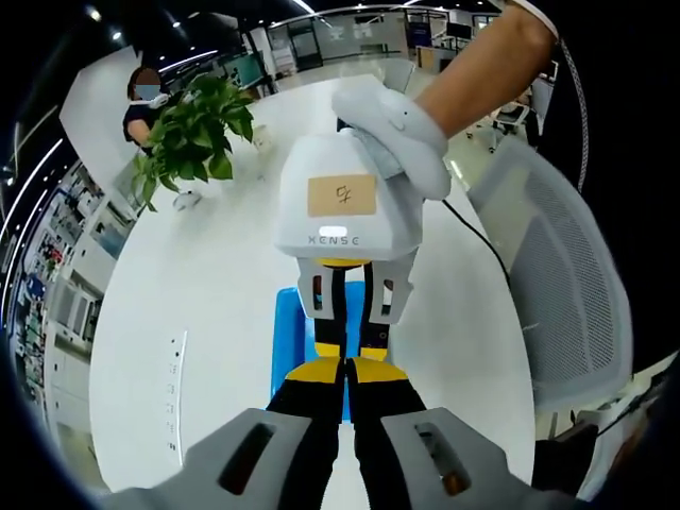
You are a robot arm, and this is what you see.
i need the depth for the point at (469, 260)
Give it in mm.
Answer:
Its depth is about 325 mm.
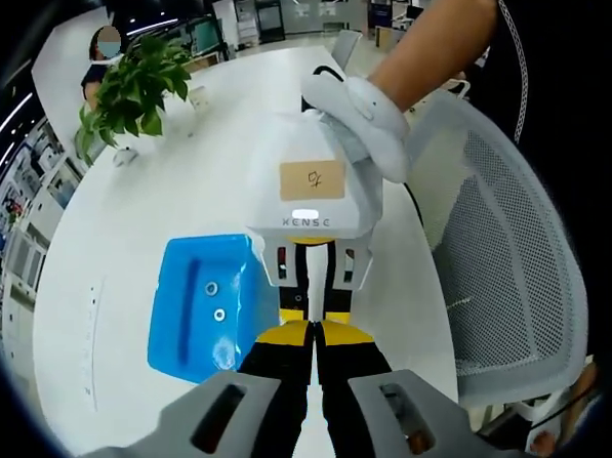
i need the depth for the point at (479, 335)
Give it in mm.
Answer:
Its depth is about 191 mm.
